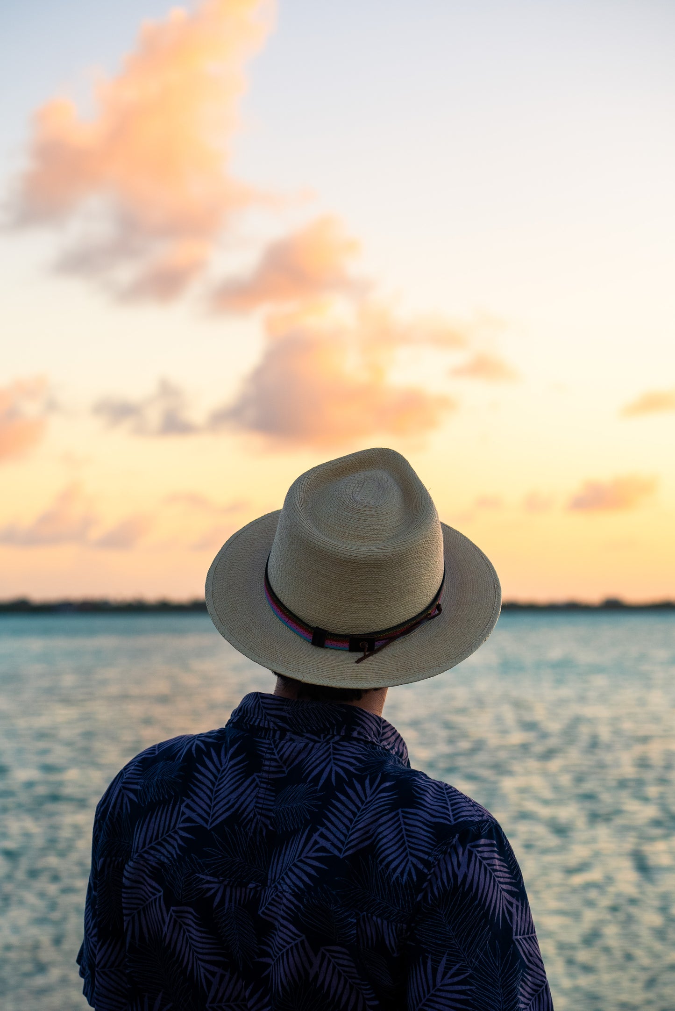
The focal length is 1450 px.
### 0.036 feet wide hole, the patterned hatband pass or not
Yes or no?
No.

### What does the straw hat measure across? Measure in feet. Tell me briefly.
1.0 feet

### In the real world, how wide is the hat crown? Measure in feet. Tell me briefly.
About 0.6 feet, judging by the image.

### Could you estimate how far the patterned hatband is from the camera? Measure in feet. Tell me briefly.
Estimated at 4.7 feet.

